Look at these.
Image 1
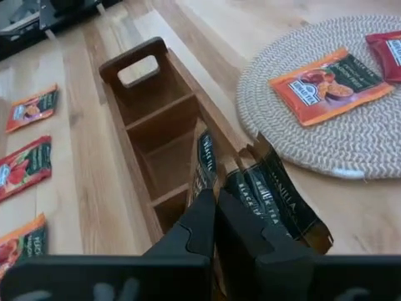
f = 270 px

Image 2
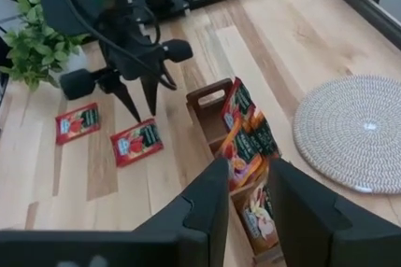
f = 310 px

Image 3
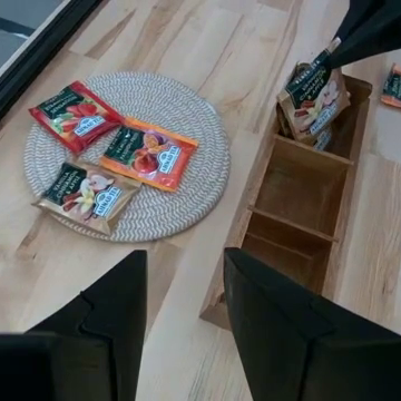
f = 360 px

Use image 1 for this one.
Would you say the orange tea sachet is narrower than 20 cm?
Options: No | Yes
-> Yes
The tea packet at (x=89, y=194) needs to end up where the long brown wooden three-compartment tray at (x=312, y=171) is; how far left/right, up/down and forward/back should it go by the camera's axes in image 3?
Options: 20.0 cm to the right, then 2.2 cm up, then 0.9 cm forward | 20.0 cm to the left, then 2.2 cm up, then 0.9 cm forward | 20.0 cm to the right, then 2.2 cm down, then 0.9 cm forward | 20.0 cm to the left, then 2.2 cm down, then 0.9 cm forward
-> 20.0 cm to the right, then 2.2 cm up, then 0.9 cm forward
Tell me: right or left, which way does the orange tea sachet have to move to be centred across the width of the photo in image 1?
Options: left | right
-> left
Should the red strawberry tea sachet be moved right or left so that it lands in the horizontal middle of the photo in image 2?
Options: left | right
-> right
